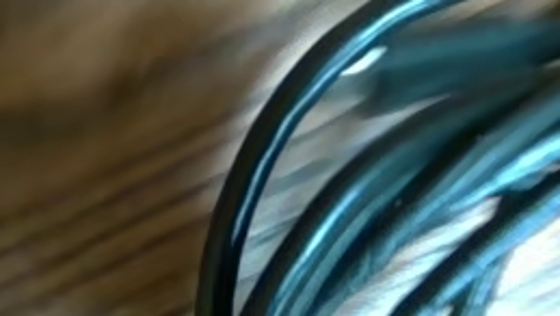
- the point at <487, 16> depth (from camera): 0.104 meters
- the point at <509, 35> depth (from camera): 0.104 meters
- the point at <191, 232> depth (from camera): 0.106 meters
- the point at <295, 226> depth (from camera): 0.101 meters
